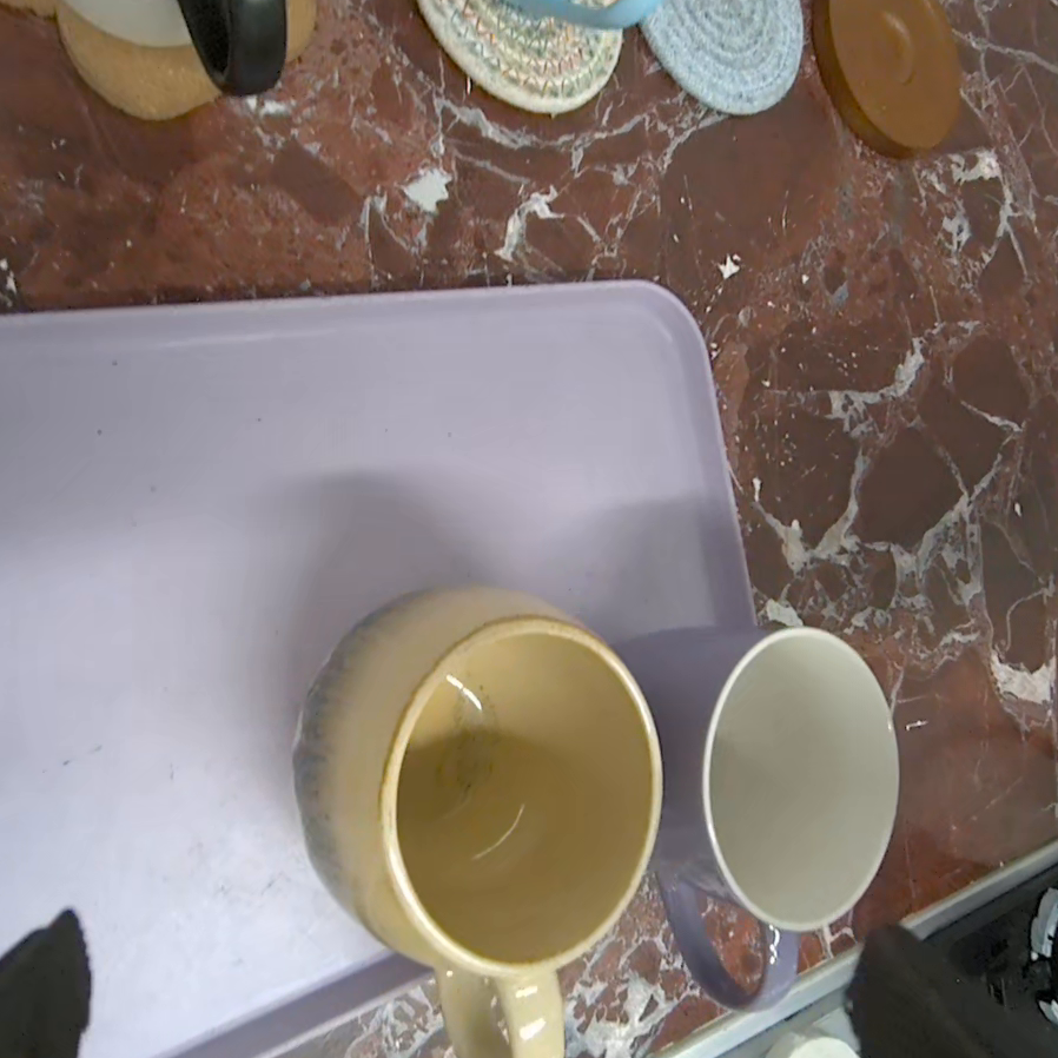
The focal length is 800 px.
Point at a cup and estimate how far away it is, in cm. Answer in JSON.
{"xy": [475, 765], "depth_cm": 29.1}
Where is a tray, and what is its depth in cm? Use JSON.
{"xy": [160, 489], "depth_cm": 25.8}
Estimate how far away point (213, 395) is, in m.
0.267
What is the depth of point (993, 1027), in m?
0.074
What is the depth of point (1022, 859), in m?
0.441
